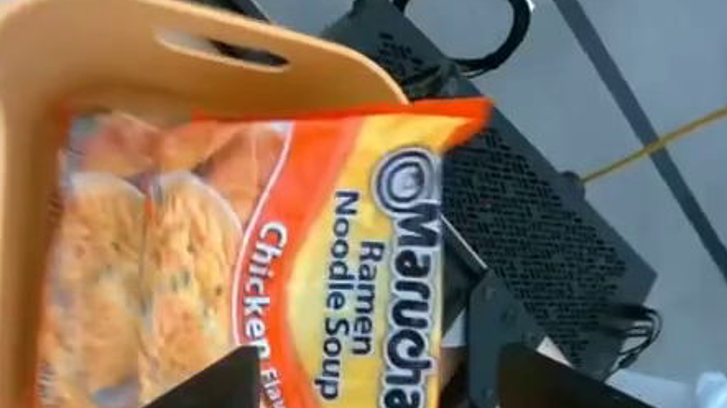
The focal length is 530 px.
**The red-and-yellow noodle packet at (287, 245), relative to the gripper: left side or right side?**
left

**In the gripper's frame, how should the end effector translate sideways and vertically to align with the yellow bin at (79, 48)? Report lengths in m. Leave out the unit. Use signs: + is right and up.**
[-0.088, 0.064]

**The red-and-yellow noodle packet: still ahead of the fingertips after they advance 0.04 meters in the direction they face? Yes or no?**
Yes.

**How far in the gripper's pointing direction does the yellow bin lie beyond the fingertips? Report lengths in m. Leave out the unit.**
0.085

